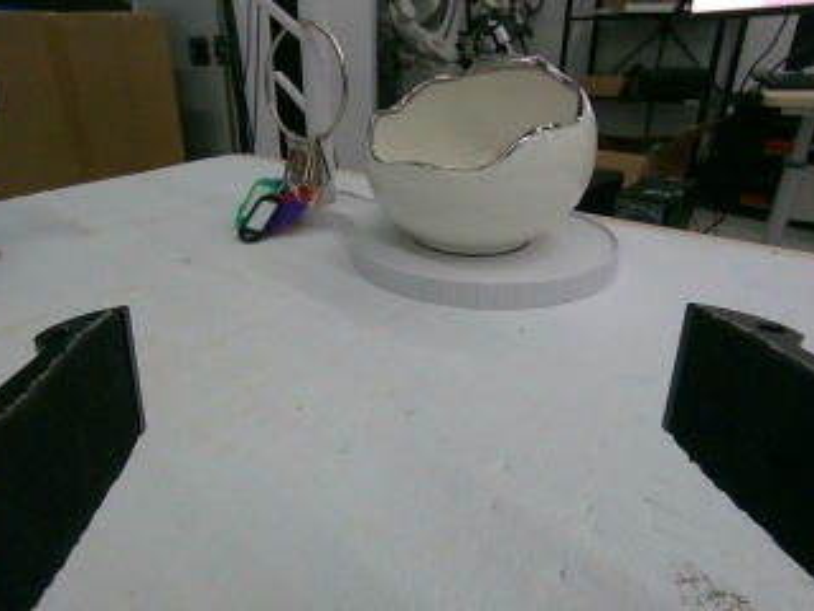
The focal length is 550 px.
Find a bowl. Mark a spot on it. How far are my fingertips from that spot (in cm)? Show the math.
Where the fingertips would meet: pixel (386, 347), depth ≈ 11.2 cm
Bowl: pixel (484, 143), depth ≈ 37.2 cm
Forward = object depth − fingertip depth = 37.2 − 11.2 = 26.0 cm
Right of the fingertips ≈ 8.8 cm
Down from the fingertips ≈ -11.8 cm
Distance = √(forward² + right² + down²) = √(26.0² + 8.8² + (-11.8)²) = 29.9 cm
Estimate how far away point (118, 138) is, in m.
1.853
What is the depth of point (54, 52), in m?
1.652
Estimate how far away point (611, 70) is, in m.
3.054
